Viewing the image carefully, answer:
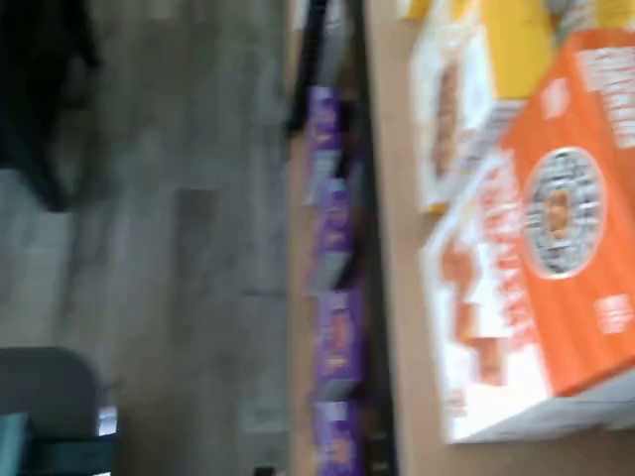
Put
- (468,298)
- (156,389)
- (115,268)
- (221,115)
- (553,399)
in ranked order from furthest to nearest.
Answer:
(221,115) → (115,268) → (156,389) → (468,298) → (553,399)

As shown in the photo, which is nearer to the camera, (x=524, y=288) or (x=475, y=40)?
(x=524, y=288)

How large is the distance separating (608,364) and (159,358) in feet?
3.21

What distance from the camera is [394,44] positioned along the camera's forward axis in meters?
0.54

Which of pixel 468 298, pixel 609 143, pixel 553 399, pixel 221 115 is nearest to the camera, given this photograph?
pixel 609 143

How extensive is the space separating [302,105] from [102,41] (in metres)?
0.58

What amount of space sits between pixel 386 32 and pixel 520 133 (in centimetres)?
28.3

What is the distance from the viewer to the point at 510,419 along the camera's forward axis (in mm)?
317

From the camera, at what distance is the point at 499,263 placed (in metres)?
0.32

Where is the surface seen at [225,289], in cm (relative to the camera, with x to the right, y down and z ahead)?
(-20.0, 8.0, 118.9)

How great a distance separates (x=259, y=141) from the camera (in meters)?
1.37

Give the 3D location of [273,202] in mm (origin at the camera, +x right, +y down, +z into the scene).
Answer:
(-115, -100, 1298)

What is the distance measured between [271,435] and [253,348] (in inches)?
6.48

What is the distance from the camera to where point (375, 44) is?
535mm

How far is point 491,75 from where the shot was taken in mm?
356

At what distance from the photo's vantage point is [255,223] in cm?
126.6

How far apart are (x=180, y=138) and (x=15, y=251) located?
0.41 metres

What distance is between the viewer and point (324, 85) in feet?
3.74

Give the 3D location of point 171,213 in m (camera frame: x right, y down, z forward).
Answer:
(-0.323, -0.073, 1.247)

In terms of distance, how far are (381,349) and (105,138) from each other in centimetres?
105.5

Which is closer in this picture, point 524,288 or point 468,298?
point 524,288

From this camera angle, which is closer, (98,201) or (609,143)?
(609,143)

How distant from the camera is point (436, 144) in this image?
44.2 cm
